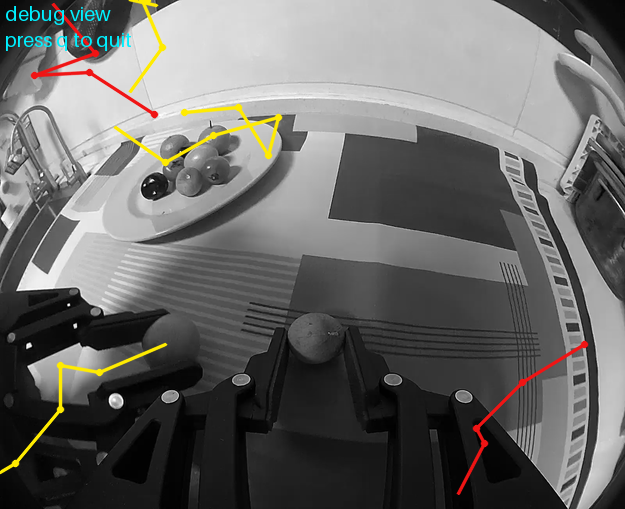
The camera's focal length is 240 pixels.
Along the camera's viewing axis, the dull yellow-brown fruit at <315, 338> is 11 cm out.
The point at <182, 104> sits 28 cm from the camera.
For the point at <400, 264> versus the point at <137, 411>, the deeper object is the point at <400, 264>.
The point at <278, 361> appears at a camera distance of 9 cm.
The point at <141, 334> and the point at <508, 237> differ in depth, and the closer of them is the point at <141, 334>.
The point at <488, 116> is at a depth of 22 cm.
